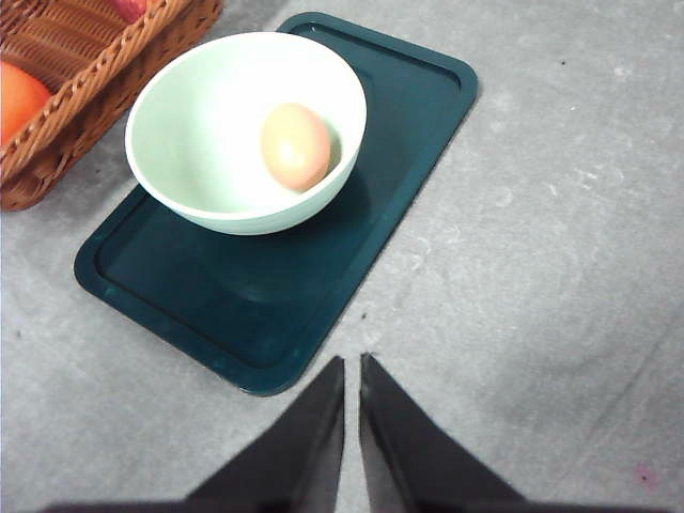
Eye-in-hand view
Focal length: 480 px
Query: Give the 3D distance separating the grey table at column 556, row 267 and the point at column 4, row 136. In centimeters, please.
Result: 33.7cm
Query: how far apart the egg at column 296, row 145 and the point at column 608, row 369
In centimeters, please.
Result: 21.0cm
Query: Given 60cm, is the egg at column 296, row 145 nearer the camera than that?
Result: yes
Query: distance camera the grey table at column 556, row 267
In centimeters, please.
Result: 28.2cm
